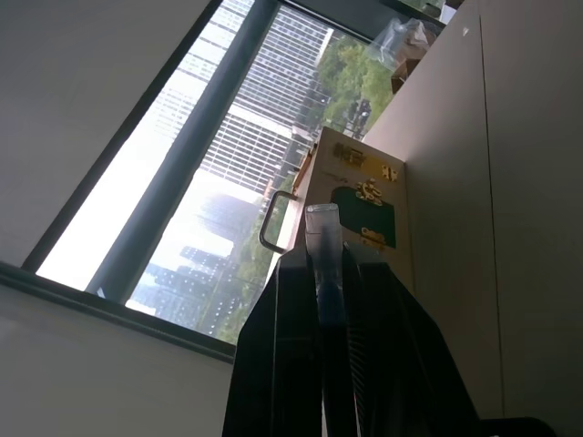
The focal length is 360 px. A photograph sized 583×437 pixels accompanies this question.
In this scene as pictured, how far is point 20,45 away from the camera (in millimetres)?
863

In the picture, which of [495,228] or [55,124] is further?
[55,124]

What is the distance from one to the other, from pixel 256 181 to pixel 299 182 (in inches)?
24.93

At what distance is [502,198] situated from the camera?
0.956 ft

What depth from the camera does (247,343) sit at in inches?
2.60

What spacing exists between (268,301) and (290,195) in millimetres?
391

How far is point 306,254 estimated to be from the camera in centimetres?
9.1

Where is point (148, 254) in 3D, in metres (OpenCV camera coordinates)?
(-0.355, 0.084, 0.887)

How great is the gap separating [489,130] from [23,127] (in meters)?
0.94

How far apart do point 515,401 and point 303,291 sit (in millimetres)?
210

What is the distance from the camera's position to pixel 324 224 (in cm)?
9.5

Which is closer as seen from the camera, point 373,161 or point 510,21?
point 510,21

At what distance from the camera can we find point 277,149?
3.920ft

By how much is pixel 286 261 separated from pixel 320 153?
400 millimetres

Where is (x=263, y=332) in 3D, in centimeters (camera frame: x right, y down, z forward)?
(-0.5, 2.1, 6.8)

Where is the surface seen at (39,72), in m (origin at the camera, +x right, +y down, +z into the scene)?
(-0.609, -0.358, 0.860)

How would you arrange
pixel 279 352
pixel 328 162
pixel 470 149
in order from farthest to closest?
pixel 328 162
pixel 470 149
pixel 279 352

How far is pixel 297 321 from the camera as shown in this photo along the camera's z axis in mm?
66

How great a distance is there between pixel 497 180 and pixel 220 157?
929 millimetres

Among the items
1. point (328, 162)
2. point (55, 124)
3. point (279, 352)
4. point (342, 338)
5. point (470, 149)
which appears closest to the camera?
point (279, 352)

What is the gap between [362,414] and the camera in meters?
0.07

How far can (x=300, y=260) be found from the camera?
3.38 inches

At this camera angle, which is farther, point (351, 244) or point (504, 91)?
point (504, 91)
